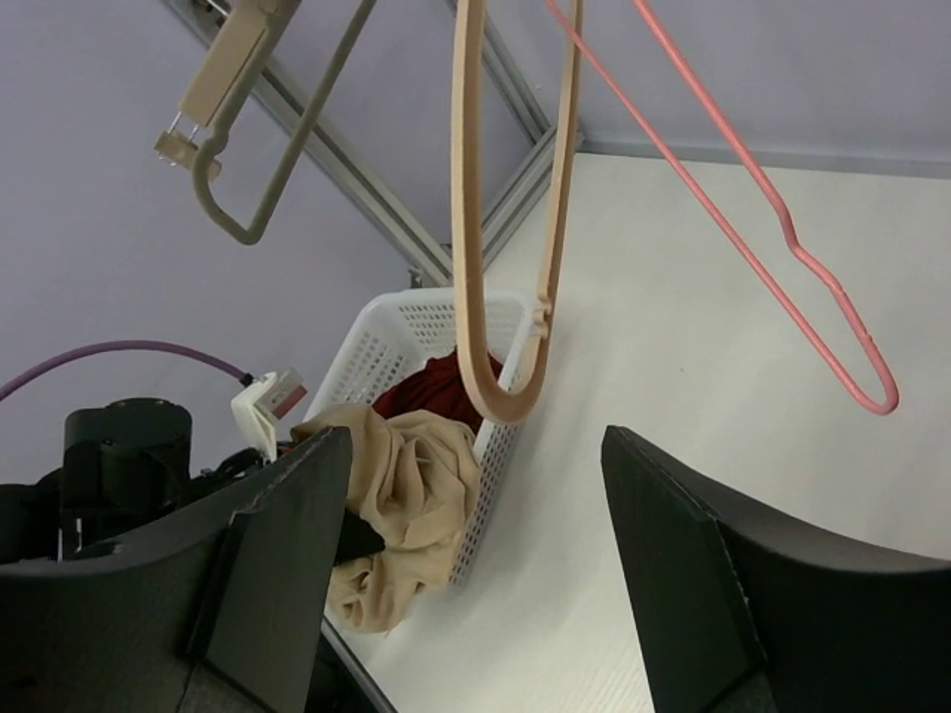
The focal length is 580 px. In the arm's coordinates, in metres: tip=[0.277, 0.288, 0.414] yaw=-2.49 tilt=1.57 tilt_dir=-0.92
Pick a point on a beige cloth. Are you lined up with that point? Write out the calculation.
Beige cloth: at (413, 474)
Going straight down, the gripper lands at: (768, 699)
Gap right in the picture ≈ -0.208 m
Gap up in the picture ≈ 0.165 m
Picture right, in the arm's axes = (cos(yaw), sin(yaw)) = (cos(-2.49), sin(-2.49)) = (-0.795, -0.606)
Picture up, in the arm's axes = (-sin(yaw), cos(yaw)) = (0.606, -0.795)
Move = gap right × picture right + gap up × picture up = -0.208 × (-0.795, -0.606) + 0.165 × (0.606, -0.795) = (0.265, -0.005) m
New position = tip + move = (0.277, 0.288) + (0.265, -0.005) = (0.542, 0.283) m
Length of the move = √(0.265² + (-0.005)²) = 0.265 m
Lined up (within 0.02 m)? 0.265 ≥ 0.02, so no
